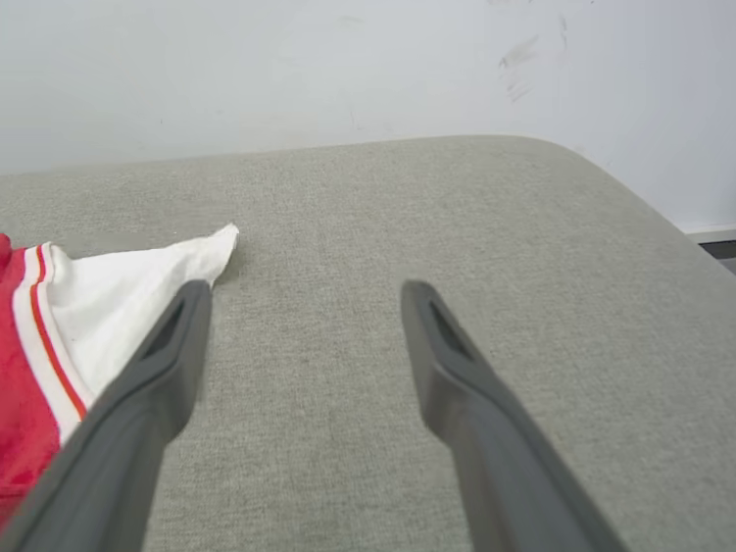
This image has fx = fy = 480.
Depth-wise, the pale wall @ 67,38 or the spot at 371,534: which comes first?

spot at 371,534

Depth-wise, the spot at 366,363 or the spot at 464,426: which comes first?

spot at 464,426

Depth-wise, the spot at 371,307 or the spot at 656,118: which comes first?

spot at 371,307

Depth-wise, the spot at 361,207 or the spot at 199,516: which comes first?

spot at 199,516

